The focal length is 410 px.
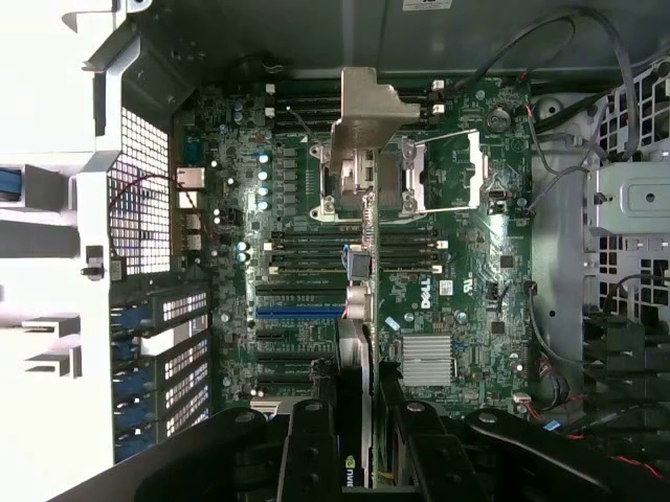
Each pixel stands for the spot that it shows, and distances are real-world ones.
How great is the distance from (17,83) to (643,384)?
0.605m

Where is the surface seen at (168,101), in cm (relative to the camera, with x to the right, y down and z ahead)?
(-12.4, -11.6, 30.7)

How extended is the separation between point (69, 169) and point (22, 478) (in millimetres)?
307

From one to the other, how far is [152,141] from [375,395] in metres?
0.266

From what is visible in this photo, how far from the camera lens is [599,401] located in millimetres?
303

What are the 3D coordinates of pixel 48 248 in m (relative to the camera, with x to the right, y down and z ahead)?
(-0.254, -0.007, 0.363)

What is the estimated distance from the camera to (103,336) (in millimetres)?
227

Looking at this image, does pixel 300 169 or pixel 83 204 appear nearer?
pixel 83 204

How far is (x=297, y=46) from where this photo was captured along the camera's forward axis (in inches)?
12.52

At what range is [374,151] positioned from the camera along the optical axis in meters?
0.143

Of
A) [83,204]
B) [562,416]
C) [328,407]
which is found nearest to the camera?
[328,407]

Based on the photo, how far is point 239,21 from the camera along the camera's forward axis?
27.9cm

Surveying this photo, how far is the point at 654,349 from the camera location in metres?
0.287

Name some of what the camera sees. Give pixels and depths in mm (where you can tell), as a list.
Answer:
- gpu (362, 126)
- motherboard (462, 313): 363 mm

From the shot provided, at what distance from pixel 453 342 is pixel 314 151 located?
212 millimetres

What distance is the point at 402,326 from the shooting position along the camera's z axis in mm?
368

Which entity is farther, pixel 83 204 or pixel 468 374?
pixel 468 374

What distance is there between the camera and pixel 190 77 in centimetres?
31.7
